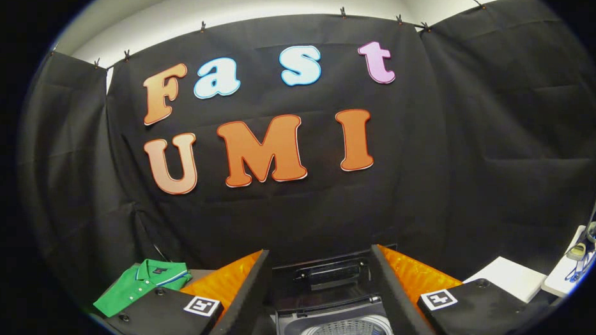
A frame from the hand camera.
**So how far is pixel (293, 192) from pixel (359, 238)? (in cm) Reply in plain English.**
That's roughly 44.7 centimeters.

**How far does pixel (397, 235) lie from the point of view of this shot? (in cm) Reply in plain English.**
Close to 100.8 centimeters.

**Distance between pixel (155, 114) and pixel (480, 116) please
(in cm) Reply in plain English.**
173.3 centimeters or so.

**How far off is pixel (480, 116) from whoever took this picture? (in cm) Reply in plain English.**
Approximately 76.2 centimeters.

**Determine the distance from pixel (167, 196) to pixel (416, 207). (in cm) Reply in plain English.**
Just about 134.4 centimeters.

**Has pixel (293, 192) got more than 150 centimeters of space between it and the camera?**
No.

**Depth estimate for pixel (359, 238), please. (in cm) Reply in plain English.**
99.8 centimeters from the camera.

